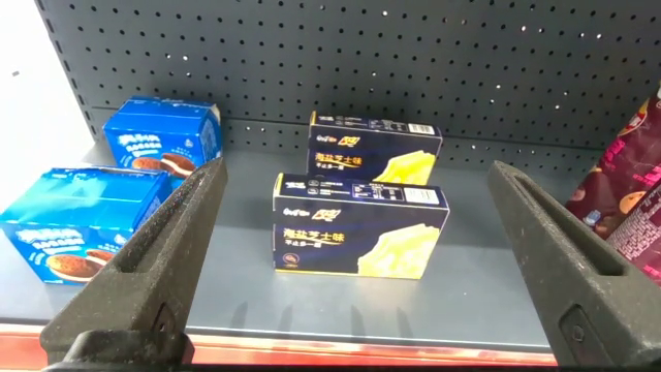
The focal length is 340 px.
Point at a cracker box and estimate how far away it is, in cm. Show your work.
Position in the image: (362, 149)
Edges: (309, 143), (436, 157)
Size in the image = sqrt((436 - 309)^2 + (157 - 143)^2) = 128 px
Physical size: about 15.6 cm
Depth = focal length * physical size / size in the image = 340 * 15.6 / 128 = 41.4 cm
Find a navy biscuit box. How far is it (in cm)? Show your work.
Position in the image: (356, 227)
Edges: (273, 221), (440, 232)
Size in the image = sqrt((440 - 273)^2 + (232 - 221)^2) = 167 px
Physical size: about 15.9 cm
Depth = focal length * physical size / size in the image = 340 * 15.9 / 167 = 32.4 cm
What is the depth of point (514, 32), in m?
0.456
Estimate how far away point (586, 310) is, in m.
0.075
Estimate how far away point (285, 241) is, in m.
0.327
